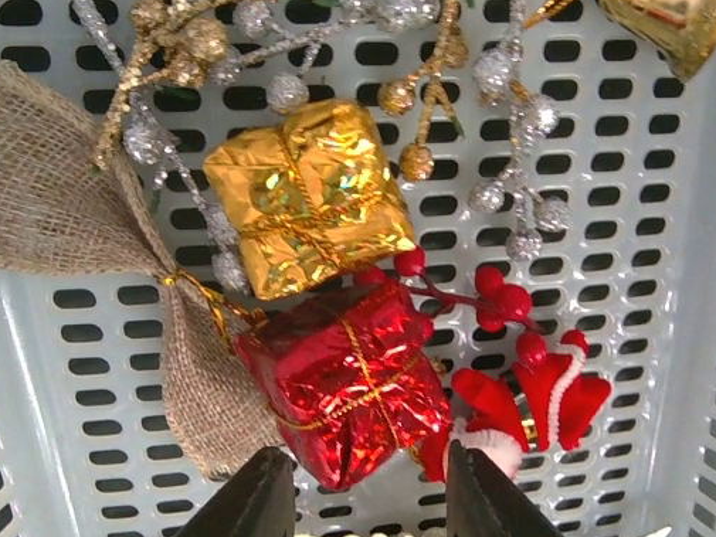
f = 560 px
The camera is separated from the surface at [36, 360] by 6in.
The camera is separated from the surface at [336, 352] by 4in.
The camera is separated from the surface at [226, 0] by 5in.
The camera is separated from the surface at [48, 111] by 5in.
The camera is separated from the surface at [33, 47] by 5in.
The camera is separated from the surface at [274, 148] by 4in.
